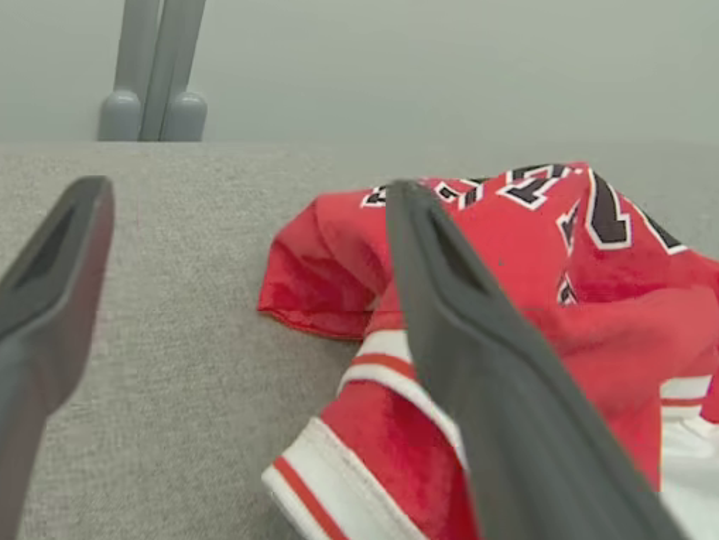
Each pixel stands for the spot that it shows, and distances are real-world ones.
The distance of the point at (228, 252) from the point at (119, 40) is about 0.37 meters.
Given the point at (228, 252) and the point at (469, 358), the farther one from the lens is the point at (228, 252).
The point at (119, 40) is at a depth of 0.58 meters.
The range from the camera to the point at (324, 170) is 0.39 meters.
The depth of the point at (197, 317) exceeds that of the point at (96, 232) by 0.18 meters.
